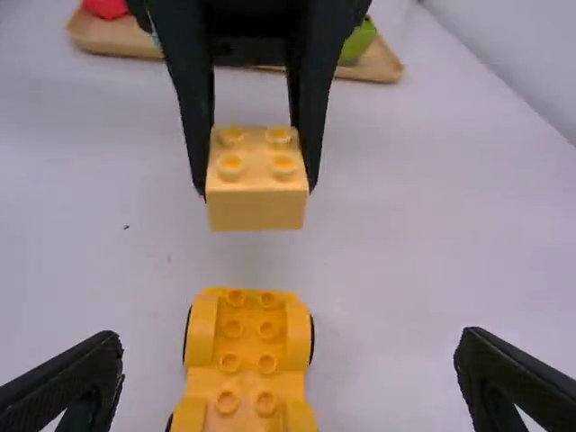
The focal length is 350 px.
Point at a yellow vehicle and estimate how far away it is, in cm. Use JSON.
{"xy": [248, 339], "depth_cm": 16.3}
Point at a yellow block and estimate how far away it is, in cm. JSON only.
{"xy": [256, 180], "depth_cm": 11.0}
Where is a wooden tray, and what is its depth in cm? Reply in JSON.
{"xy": [119, 38], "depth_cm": 37.9}
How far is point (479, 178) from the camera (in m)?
0.326
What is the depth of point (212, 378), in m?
0.149
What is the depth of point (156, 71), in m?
0.353
